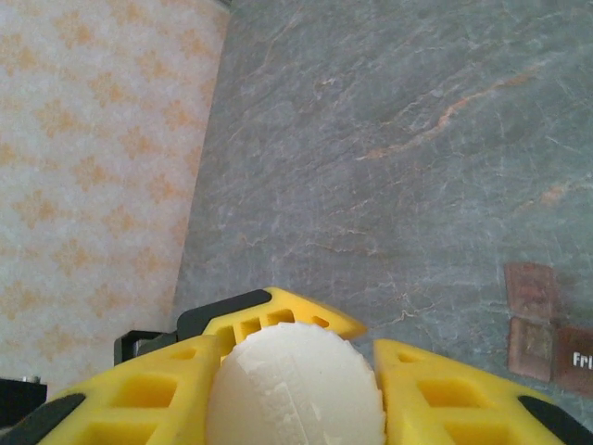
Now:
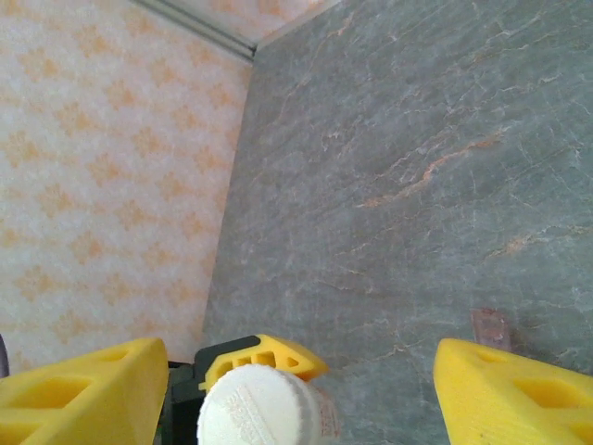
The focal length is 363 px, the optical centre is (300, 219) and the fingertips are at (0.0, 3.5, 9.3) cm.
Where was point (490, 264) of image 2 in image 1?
[521, 216]
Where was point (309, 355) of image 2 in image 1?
[341, 314]
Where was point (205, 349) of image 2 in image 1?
[192, 311]
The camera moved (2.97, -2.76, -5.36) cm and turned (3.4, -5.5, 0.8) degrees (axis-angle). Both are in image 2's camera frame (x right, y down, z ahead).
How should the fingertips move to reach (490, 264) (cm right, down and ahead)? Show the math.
In image 1: (521, 216)
Lens distortion: small
With the camera's turn undone = (521, 216) rotated by (-3.4, 5.5, -0.8) degrees = (572, 235)
Disparity in x = 572 - 490 = 82 px
Pixels from centre = 572 - 300 = 272 px
Depth = (focal length · move right - pixels from centre · move ahead) / disparity = (363 · 2.97 - 272 · (-5.36)) / 82 = (1078.11 - (-1457.92)) / 82 = 2536.03 / 82 = 30.9 cm
Right of the camera ≈ 16.3 cm
Down from the camera ≈ 3.9 cm
Offset = (right, down, depth) - fingertips = (16.3, 3.9, 30.9) - (0.0, 3.5, 9.3) = (16.3, 0.4, 21.6) cm
Would closing now pinch that exact spot? no
